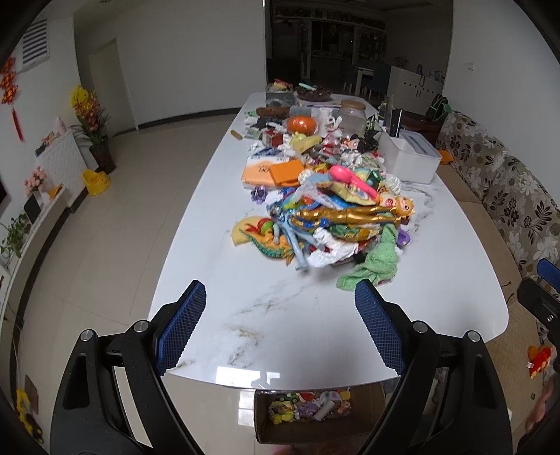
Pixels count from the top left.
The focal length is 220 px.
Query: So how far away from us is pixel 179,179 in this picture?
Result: 181.4 cm
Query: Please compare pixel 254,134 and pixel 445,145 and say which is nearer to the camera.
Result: Pixel 254,134
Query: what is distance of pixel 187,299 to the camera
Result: 9.0 cm
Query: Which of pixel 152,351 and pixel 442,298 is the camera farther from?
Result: Pixel 442,298
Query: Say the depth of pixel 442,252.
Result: 39.4 cm
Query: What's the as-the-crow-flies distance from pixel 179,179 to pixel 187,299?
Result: 200.9 cm
